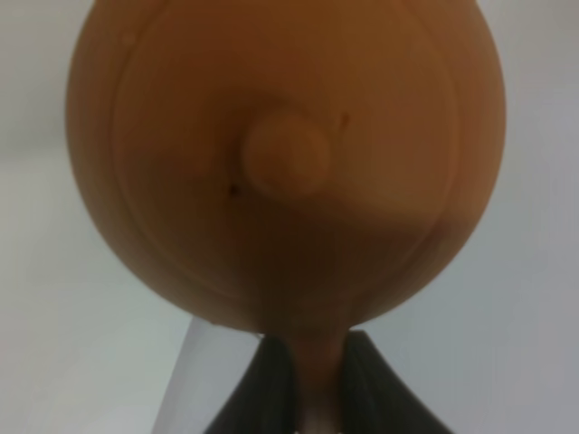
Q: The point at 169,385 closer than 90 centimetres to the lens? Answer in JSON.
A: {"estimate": true}
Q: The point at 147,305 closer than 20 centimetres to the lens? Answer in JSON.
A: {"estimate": false}
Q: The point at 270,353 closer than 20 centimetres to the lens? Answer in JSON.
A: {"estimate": true}
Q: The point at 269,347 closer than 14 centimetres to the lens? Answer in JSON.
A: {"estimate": true}
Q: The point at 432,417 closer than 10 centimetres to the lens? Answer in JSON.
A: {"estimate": true}
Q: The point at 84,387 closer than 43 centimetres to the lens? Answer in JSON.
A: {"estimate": true}
